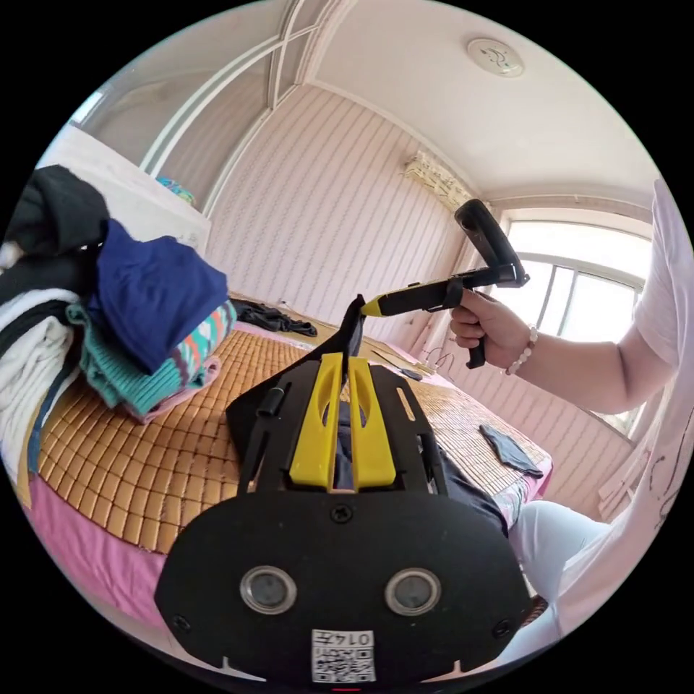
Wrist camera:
Q1. In this picture, how far from the camera is the surface at (x=261, y=365)? I need it in cm.
A1. 74

Q2. Estimate depth: the surface at (x=183, y=278). I need it in cm.
A2. 33

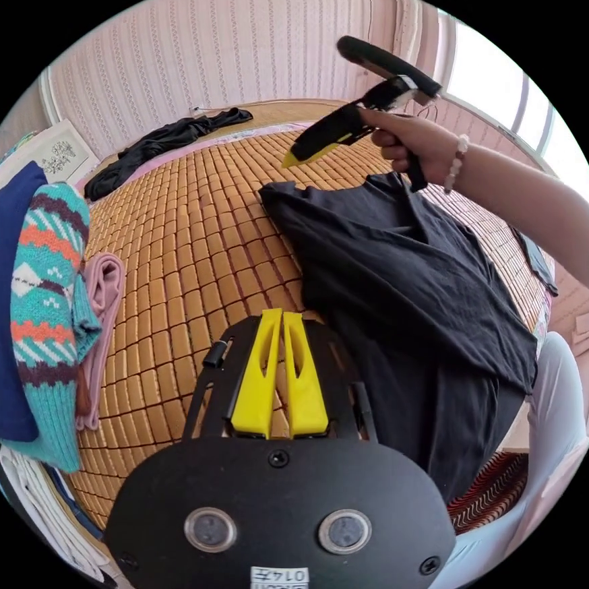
Q3. In this picture, how far from the camera is the surface at (x=250, y=263)? I need it in cm.
A3. 27

Q4. Estimate depth: the surface at (x=259, y=301). I need it in cm.
A4. 24

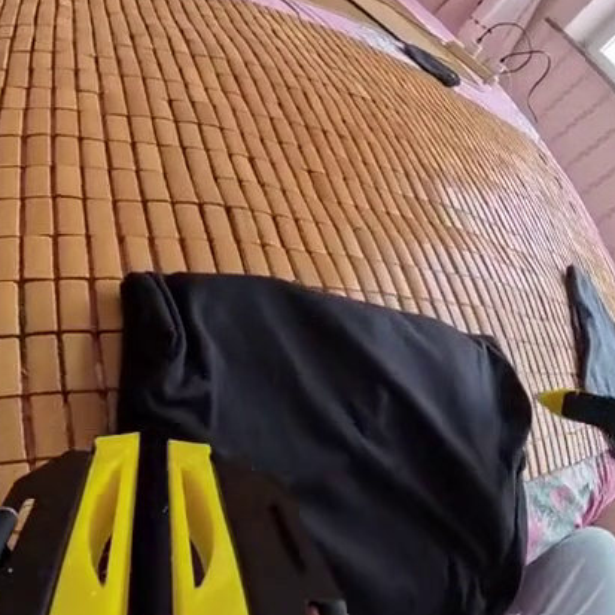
Q5. In this picture, how far from the camera is the surface at (x=352, y=216)? I need it in cm.
A5. 55

Q6. Estimate depth: the surface at (x=447, y=155). I need it in cm.
A6. 84

